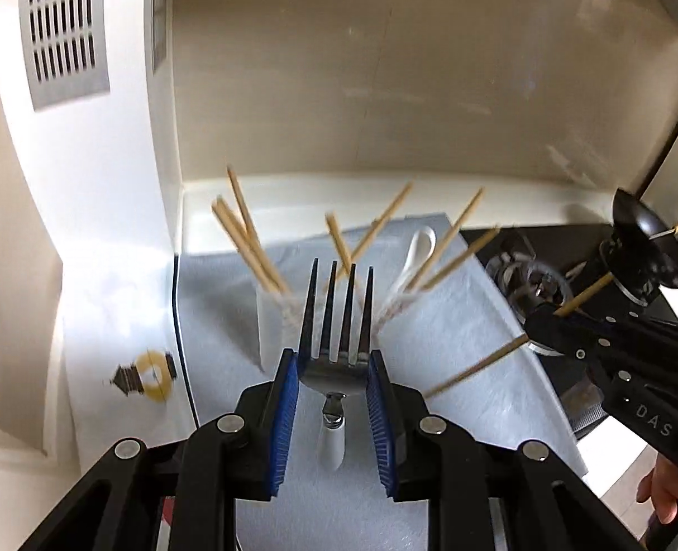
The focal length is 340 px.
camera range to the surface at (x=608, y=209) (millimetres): 818
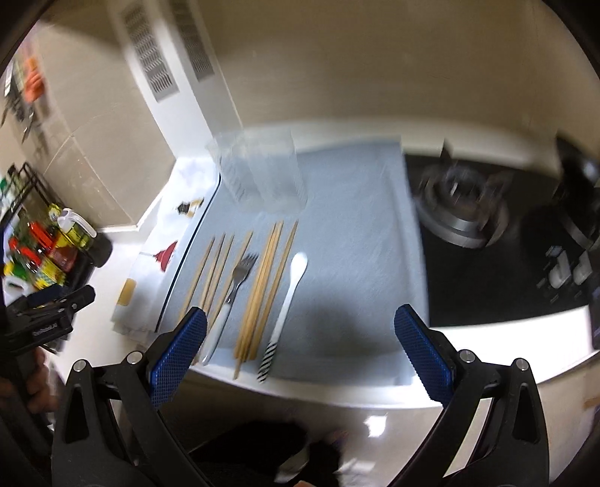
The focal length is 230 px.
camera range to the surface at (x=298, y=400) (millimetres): 226
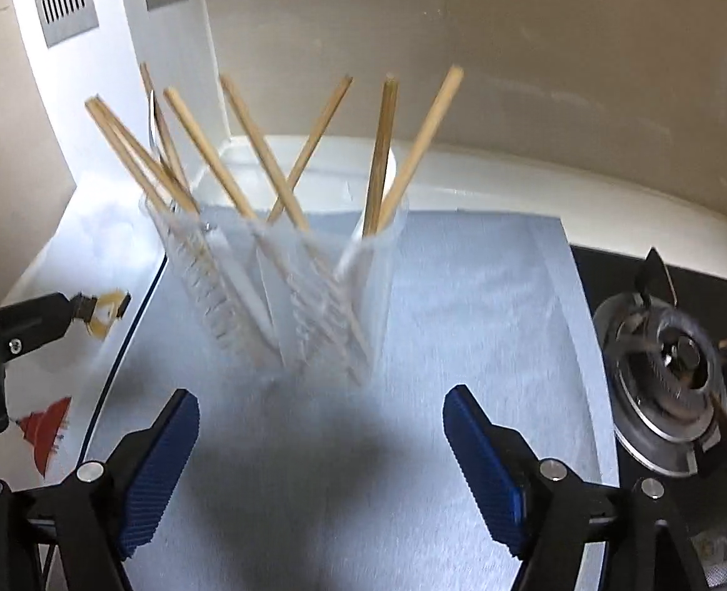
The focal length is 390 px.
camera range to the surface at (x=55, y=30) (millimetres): 205
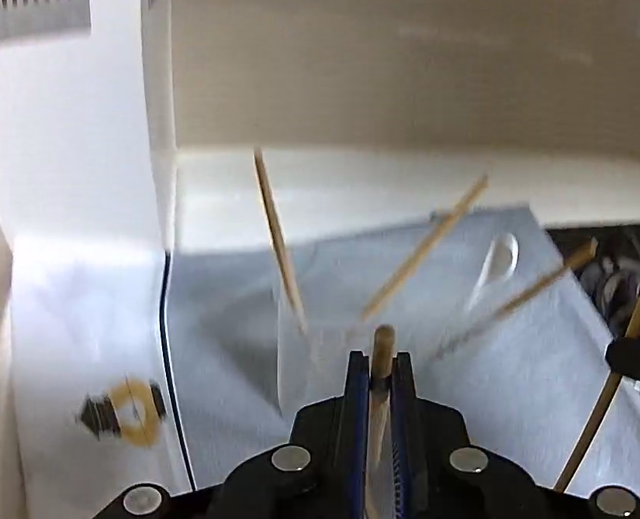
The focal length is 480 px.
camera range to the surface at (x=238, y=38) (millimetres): 406
